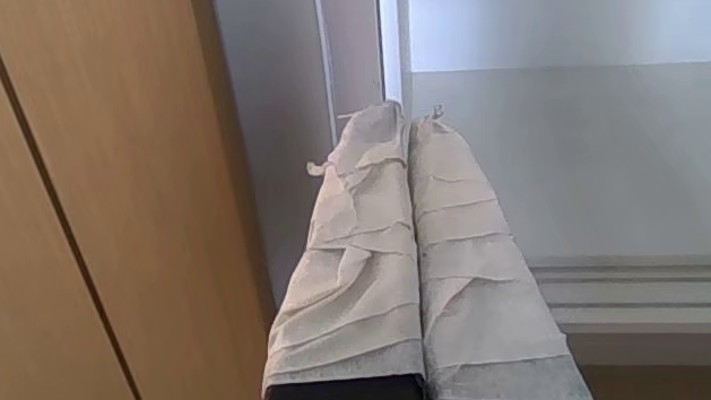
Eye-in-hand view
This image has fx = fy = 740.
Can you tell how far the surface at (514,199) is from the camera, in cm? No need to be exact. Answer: Approx. 99 cm.
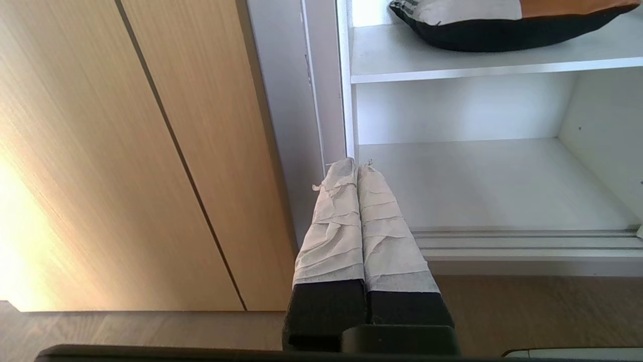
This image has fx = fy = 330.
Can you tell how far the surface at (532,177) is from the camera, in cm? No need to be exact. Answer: Approx. 99 cm.
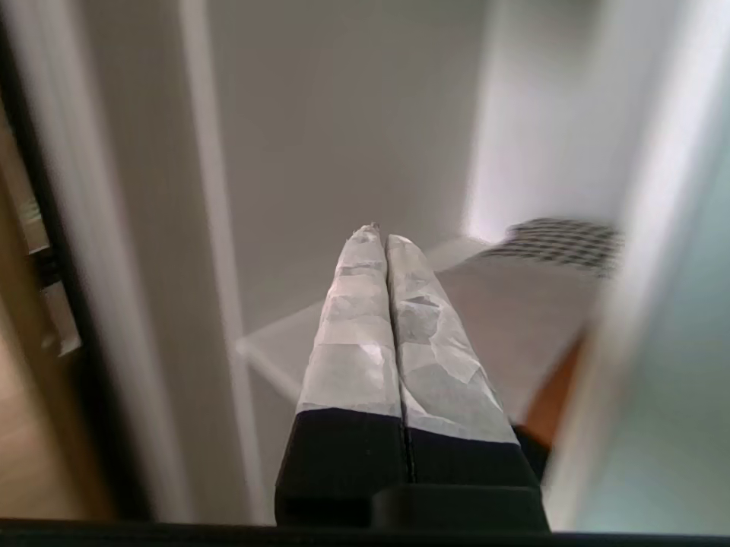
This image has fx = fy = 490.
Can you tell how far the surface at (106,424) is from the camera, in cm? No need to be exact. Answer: Approx. 70 cm.
